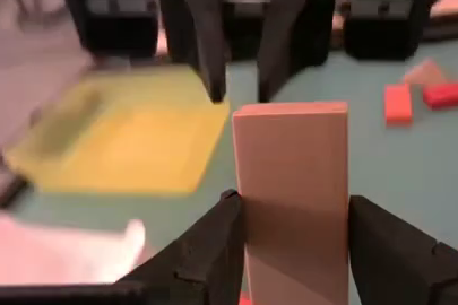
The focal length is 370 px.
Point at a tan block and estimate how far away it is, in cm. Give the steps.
Location: (426, 75)
Opposite edges: (404, 75), (442, 70)
Size in the image = √((442 - 404)² + (75 - 70)²) = 38 px
Real size ≈ 4.8 cm
Distance = focal length × real size / size in the image = 370 × 4.8 / 38 = 46.7 cm
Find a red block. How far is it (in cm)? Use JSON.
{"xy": [457, 93], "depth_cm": 44.3}
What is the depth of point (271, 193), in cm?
10.0
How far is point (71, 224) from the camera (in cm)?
43.1
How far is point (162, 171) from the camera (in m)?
0.437
